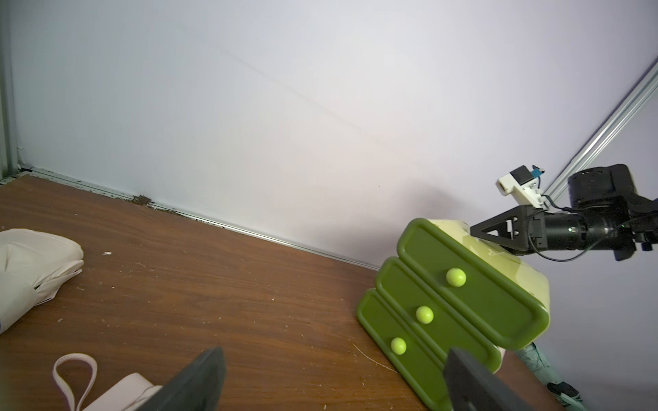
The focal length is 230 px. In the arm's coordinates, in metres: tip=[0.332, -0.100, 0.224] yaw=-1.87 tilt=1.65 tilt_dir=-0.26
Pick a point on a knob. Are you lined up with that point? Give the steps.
Knob: pixel (424, 314)
Spot straight below the gripper: below the picture
Error right in the picture ≈ 0.199 m
Error up in the picture ≈ 0.203 m
Picture right, in the arm's axes = (cos(yaw), sin(yaw)) = (cos(-1.87), sin(-1.87)) = (-0.295, -0.956)
Picture up, in the arm's axes = (-sin(yaw), cos(yaw)) = (0.956, -0.295)
Move = error right × picture right + error up × picture up = 0.199 × (-0.295, -0.956) + 0.203 × (0.956, -0.295) = (0.135, -0.250) m
Goal = tip + move = (0.332, -0.100) + (0.135, -0.250) = (0.467, -0.350) m
Length of the move = √(0.135² + (-0.250)²) = 0.284 m
Lined up (within 0.02 m)? 0.284 ≥ 0.02, so no
